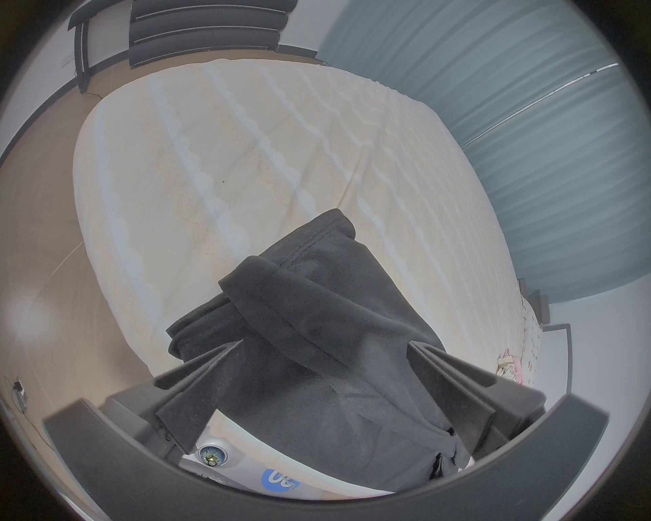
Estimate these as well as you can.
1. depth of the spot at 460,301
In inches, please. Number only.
10.7
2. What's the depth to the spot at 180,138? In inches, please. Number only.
4.4
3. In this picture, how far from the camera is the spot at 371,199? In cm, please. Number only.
20.8
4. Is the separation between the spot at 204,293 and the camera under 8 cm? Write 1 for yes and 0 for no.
0
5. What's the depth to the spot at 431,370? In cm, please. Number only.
6.4
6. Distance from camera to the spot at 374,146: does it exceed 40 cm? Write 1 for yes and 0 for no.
0
